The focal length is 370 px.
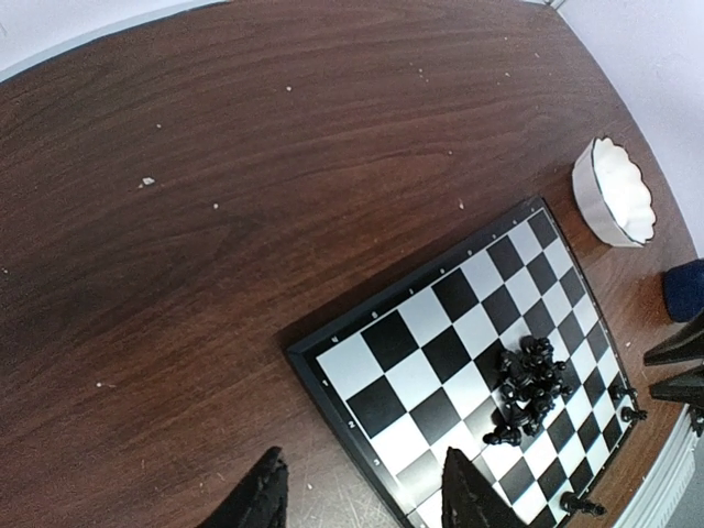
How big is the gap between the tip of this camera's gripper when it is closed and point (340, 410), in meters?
0.133

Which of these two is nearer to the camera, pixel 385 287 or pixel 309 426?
pixel 309 426

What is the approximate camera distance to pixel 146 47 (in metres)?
0.246

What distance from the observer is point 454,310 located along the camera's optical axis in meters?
0.264

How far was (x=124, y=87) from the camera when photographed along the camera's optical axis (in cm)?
23.3

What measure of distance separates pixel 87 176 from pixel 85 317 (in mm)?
102

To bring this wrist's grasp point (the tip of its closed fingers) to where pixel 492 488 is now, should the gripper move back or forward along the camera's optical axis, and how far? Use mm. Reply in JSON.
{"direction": "back", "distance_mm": 23}

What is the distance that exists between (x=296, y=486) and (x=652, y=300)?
0.486 metres

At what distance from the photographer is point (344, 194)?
27.5 centimetres

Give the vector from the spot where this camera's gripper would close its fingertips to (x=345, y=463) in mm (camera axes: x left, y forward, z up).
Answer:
(12, 136, -75)

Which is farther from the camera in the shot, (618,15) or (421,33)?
(618,15)

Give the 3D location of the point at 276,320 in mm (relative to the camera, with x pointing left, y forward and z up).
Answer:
(56, 237, -30)

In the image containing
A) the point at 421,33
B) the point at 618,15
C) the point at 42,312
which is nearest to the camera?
the point at 42,312

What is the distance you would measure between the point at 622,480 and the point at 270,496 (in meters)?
0.444

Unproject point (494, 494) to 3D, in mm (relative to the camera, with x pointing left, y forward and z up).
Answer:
(-29, 68, -48)

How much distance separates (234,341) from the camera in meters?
0.225

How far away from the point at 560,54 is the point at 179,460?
696 mm

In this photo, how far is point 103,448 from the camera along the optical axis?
17.9cm

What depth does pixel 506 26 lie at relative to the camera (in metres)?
0.429

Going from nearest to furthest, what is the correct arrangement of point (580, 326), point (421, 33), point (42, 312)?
point (42, 312)
point (580, 326)
point (421, 33)

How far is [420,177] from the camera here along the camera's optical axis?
302mm

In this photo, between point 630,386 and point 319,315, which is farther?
point 630,386

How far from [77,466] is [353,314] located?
0.708 feet

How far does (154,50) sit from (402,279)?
28.9cm

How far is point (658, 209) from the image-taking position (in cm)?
46.1

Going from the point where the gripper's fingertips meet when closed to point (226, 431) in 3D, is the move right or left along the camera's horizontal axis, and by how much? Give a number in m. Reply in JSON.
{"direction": "left", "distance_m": 0.087}

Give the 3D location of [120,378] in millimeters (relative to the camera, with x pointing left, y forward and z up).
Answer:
(152, 194, -65)
